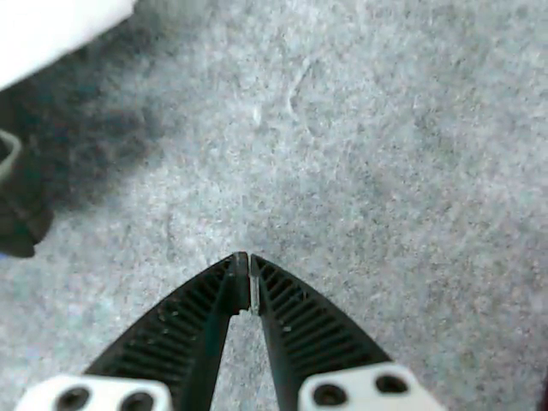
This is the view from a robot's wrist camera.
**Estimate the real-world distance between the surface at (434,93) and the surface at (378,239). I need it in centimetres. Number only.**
5.5

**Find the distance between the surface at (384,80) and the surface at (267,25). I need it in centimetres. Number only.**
4.5

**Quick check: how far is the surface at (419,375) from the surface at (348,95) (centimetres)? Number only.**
10.5

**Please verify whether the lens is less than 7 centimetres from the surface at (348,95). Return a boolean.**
False

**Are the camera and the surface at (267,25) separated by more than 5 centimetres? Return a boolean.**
True

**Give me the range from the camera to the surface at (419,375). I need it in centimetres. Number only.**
14.4

